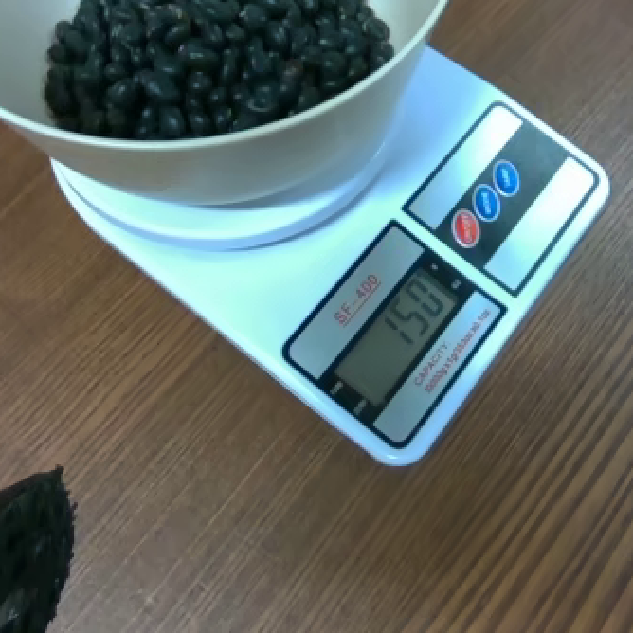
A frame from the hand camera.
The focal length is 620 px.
What gripper opening do I need for the display at (393, 342)? (in cm) Looks like 1.9cm.
How much does the display at (393, 342) measure along its longest side? (in cm) Best guess, 5.1cm.
Camera distance of the white scale at (366, 279)? (in cm) Somewhere near 22.9cm.
What distance separates the display at (393, 342) from the camera? (in cm) I'd estimate 22.5cm.
